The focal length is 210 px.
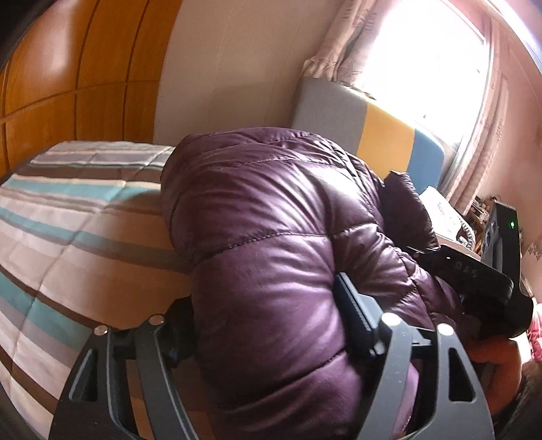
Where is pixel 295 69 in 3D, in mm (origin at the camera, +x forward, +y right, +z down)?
(1008, 158, -966)

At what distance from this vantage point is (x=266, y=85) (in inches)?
42.72

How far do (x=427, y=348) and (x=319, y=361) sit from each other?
0.169 ft

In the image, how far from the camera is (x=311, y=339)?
7.4 centimetres

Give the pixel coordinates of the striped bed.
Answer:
[68,220]

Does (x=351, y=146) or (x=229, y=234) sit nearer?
(x=229, y=234)

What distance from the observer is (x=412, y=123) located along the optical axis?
3.165 ft

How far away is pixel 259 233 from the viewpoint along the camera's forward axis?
9.9 centimetres

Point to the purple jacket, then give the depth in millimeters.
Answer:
(271,237), 100 millimeters

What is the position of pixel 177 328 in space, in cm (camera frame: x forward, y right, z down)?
(7.6, -4.0, 4.3)

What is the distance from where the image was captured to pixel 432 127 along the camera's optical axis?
1.17 m

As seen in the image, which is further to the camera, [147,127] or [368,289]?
[147,127]

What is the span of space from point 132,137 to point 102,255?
1.29 metres

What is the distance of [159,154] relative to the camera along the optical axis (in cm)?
34.9

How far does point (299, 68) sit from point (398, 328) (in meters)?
1.38

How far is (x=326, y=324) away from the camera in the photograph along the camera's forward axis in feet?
0.27

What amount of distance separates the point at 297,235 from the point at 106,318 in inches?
6.38

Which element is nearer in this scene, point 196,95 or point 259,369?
point 259,369

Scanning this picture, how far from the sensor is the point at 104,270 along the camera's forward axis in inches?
5.94
